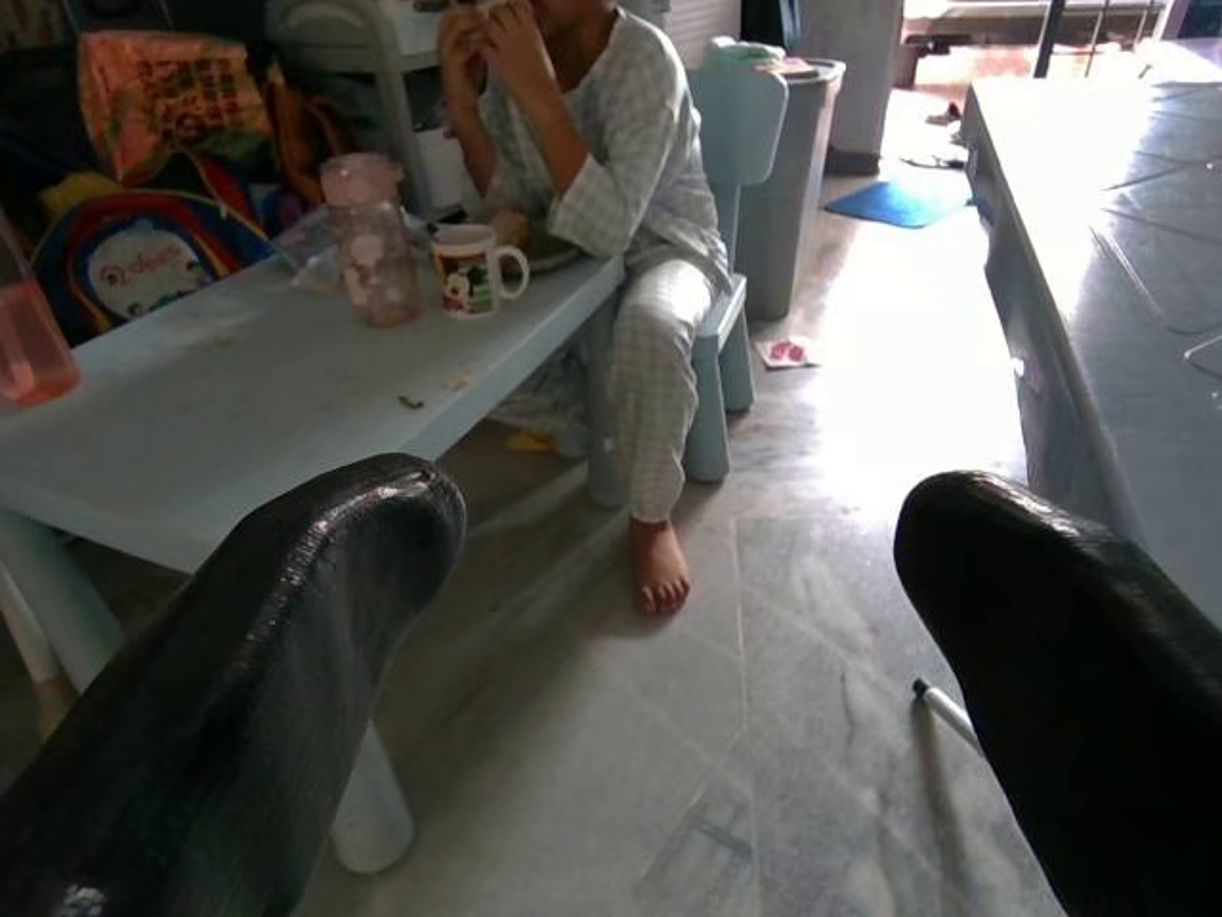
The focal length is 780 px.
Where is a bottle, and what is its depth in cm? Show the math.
Pixel: (363, 180)
Endpoints: (356, 153), (385, 325)
Size in the image = sqrt((385 - 356)^2 + (325 - 153)^2) = 174 px
Actual size ≈ 19.6 cm
Depth = focal length * actual size / size in the image = 780 * 19.6 / 174 = 87.9 cm
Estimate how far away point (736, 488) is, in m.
1.427
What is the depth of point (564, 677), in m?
1.107
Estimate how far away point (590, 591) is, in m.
1.236
